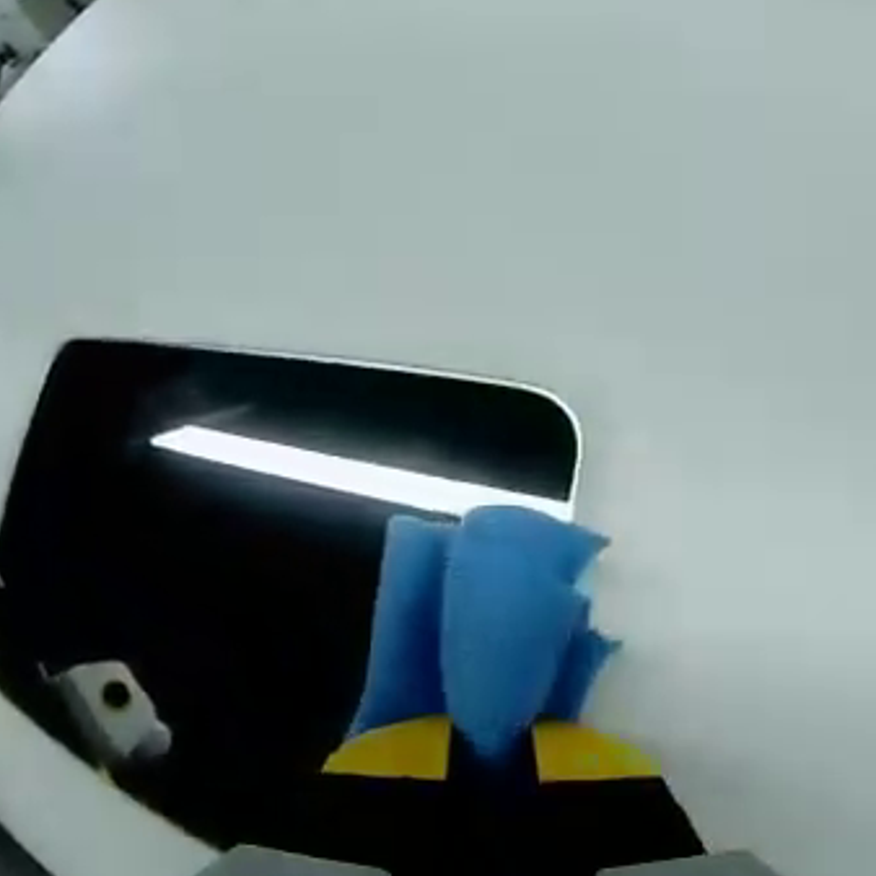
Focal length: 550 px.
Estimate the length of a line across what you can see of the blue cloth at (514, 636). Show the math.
Real size ~ 5.2 cm
Edge pixels: (377, 611), (607, 654)
Size in the image = sqrt((607 - 377)**2 + (654 - 611)**2) = 234 px
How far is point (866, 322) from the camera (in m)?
0.141
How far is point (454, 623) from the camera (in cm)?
10.6
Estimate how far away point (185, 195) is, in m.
0.209
